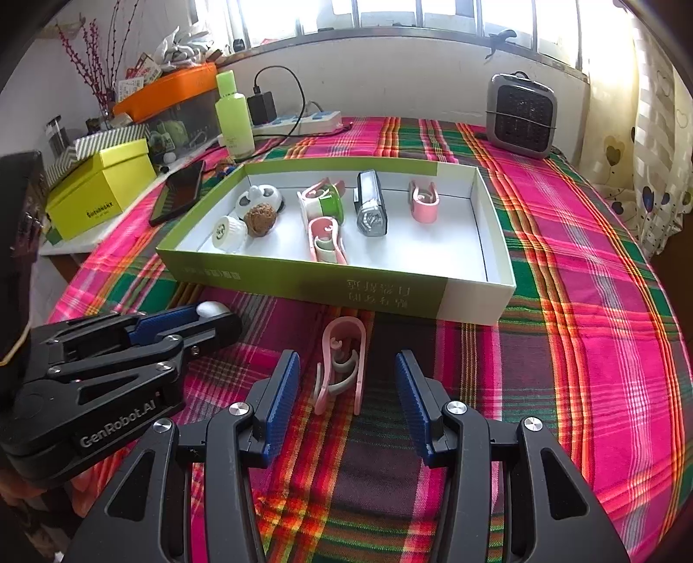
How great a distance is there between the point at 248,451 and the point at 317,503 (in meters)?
0.058

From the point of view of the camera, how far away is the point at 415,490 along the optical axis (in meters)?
0.091

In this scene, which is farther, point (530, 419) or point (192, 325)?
point (192, 325)

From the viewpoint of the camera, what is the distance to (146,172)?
1.288 ft

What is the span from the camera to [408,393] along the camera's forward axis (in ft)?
0.302

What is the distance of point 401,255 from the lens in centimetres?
18.3

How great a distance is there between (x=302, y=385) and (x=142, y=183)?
0.528 metres

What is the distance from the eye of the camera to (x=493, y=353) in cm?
12.9

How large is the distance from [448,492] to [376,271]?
10.0cm

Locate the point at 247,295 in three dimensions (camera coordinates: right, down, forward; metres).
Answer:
(-0.066, 0.003, 0.175)

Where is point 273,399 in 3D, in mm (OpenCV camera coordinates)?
(-24, 37, 83)

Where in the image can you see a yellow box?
(98, 186)

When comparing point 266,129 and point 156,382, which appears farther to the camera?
point 266,129

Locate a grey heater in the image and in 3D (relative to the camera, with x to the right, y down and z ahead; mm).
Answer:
(522, 115), at (269, -264, 267)

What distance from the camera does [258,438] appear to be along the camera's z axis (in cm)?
7.0

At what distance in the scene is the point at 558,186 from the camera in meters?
0.250

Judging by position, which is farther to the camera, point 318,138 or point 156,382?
point 318,138

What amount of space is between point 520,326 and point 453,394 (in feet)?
0.210

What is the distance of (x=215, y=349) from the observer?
124 millimetres

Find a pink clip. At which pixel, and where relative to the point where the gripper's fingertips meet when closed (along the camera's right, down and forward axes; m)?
(341,362), offset (-0.002, -0.002, -0.003)
